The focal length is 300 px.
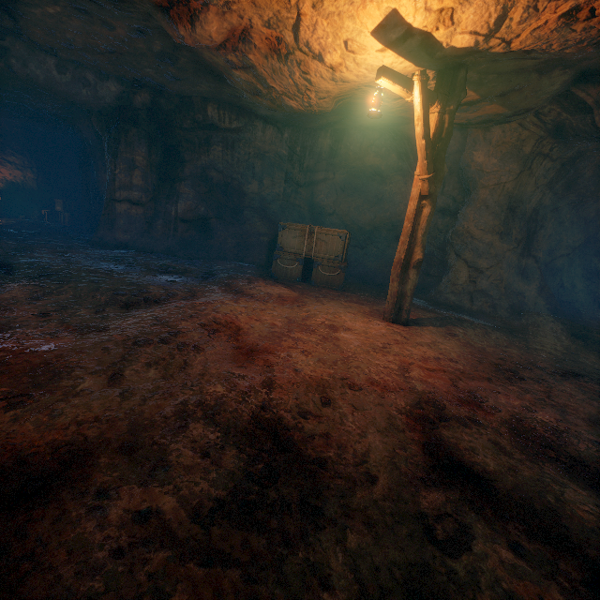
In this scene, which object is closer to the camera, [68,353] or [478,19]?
[68,353]

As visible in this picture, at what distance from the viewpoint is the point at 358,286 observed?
986 centimetres

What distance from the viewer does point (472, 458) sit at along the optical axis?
8.13 feet

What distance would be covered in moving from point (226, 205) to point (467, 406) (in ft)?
37.9

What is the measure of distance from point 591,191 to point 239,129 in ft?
38.1

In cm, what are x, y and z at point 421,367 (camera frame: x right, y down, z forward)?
(167, 92, 412)

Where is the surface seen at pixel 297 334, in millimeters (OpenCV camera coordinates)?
(-36, 529, 4637)

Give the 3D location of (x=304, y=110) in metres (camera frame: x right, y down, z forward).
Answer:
(0.10, -4.69, 7.42)

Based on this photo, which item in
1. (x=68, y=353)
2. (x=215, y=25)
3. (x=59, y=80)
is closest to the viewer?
(x=68, y=353)

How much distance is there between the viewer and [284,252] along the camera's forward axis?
911 centimetres

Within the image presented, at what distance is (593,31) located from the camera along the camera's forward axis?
414cm

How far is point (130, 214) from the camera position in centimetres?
1026

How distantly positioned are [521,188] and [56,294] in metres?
10.8

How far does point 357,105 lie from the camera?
8352 millimetres

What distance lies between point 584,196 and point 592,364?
7244 mm

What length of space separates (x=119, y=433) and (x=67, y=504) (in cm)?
52

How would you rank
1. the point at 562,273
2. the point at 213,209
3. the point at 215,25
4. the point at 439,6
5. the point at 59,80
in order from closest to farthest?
the point at 439,6 → the point at 215,25 → the point at 59,80 → the point at 213,209 → the point at 562,273

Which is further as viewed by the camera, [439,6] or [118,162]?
[118,162]

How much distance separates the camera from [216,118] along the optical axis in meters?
9.80

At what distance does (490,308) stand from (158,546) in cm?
916

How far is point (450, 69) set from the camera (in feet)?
16.8

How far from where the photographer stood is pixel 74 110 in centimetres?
1048

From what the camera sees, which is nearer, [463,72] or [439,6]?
[439,6]
